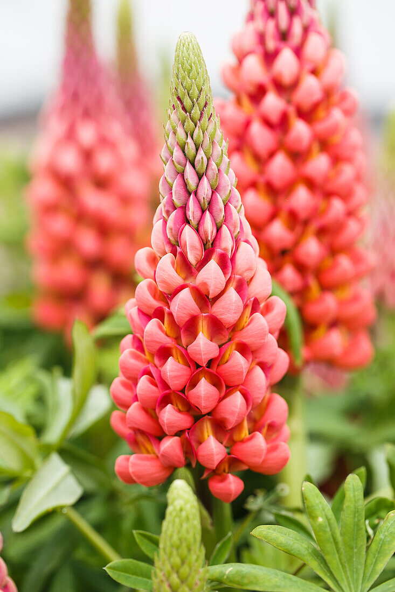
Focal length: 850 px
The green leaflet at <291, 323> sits 34.7 cm from the camera.
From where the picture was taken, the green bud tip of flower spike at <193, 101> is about 28.1 cm away.
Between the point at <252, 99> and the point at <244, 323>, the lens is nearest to the point at <244, 323>.
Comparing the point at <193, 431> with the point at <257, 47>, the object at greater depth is the point at <257, 47>.
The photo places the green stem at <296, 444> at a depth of 39.7 cm.
